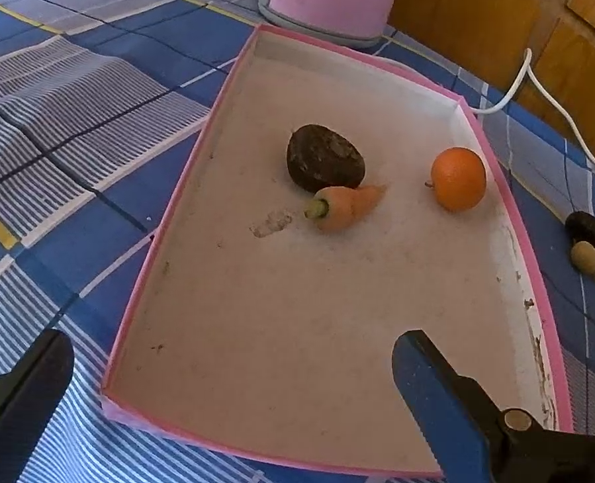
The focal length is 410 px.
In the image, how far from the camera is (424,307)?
0.639 feet

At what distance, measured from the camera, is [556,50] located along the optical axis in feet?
1.394

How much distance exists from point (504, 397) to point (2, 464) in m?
0.204

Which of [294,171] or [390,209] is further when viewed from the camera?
[390,209]

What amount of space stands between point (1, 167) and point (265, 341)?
156 millimetres

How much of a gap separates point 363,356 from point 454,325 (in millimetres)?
58

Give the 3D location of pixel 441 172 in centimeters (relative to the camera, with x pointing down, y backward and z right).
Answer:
(-4.1, -23.6, 8.9)

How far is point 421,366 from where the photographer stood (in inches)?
3.85

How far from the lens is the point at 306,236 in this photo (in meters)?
0.199

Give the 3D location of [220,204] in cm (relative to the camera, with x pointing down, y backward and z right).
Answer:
(-1.8, -19.4, -3.7)

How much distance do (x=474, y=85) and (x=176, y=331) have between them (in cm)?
46.8

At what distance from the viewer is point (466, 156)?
233mm

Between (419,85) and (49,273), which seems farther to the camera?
(419,85)

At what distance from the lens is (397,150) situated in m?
0.277

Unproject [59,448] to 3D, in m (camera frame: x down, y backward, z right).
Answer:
(0.078, -0.114, -0.082)

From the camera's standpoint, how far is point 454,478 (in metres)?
0.074

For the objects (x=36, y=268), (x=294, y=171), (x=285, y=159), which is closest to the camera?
(x=36, y=268)

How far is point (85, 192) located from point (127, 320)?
0.295ft

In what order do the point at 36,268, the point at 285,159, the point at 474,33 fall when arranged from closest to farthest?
the point at 36,268 → the point at 285,159 → the point at 474,33

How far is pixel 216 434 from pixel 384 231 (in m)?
0.139

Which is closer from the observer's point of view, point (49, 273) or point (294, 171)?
point (49, 273)

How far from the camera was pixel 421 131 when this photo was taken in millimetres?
308

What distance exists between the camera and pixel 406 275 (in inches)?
8.05
